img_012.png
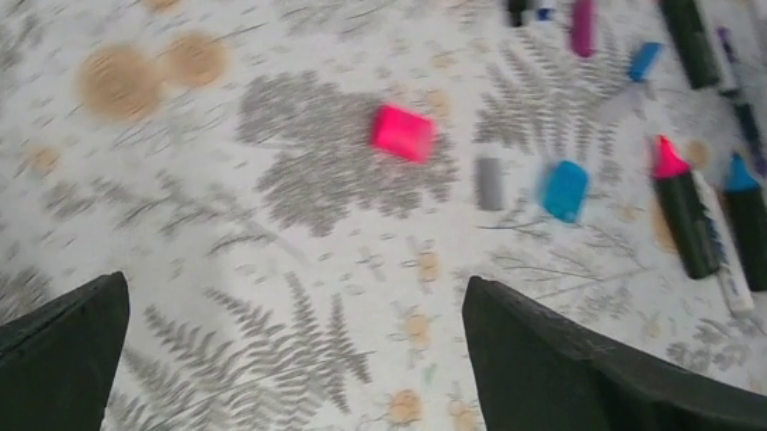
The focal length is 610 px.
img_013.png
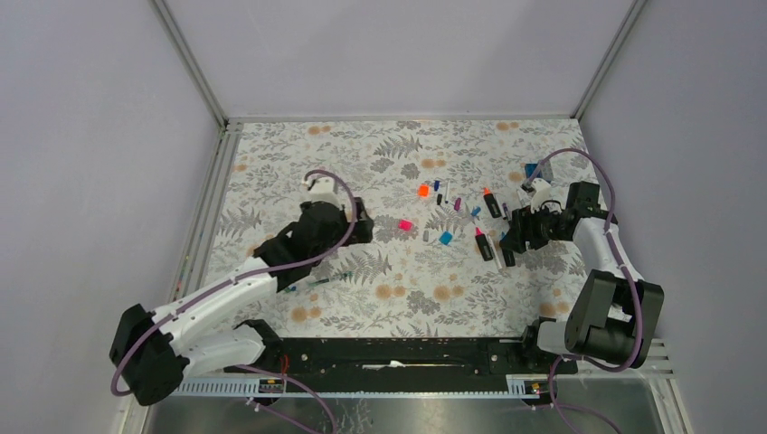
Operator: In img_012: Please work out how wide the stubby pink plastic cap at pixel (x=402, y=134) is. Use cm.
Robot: 3.5
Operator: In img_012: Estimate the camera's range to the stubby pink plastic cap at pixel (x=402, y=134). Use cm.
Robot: 33.0
